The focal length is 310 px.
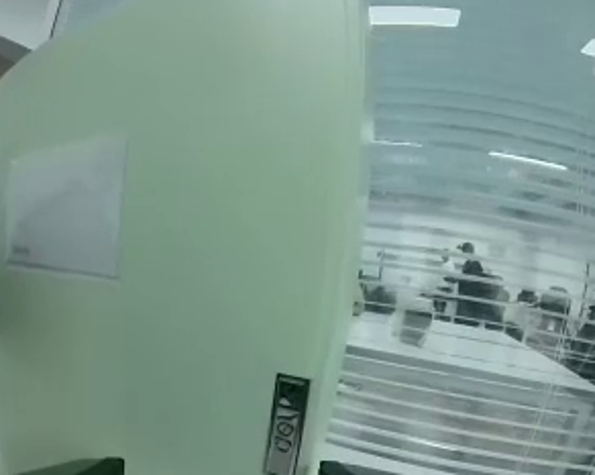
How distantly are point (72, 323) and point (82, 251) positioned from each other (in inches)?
1.12

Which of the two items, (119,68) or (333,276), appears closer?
(333,276)

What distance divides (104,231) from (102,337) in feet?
0.127

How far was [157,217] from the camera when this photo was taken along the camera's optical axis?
3.71 inches

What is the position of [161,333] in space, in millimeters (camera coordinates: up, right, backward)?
(-30, -43, -88)

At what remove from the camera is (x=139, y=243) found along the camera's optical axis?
9.3 cm

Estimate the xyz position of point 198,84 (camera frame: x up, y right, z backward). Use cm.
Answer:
(5.2, -3.0, -9.8)

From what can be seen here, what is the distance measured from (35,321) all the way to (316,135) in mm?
129

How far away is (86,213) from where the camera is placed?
0.098 meters

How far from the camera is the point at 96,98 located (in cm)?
10.6

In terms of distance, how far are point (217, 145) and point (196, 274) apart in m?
0.040

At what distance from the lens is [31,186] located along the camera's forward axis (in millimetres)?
106

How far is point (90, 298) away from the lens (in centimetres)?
9.3

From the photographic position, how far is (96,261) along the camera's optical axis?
0.095 m

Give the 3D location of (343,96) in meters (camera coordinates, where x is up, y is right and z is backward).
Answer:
(0.039, 0.013, -0.088)

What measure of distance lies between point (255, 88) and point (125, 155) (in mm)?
50

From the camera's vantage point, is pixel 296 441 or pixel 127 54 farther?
pixel 127 54

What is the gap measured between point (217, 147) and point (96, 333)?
7.7 cm

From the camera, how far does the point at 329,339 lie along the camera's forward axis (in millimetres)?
81

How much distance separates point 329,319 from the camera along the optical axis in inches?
3.21
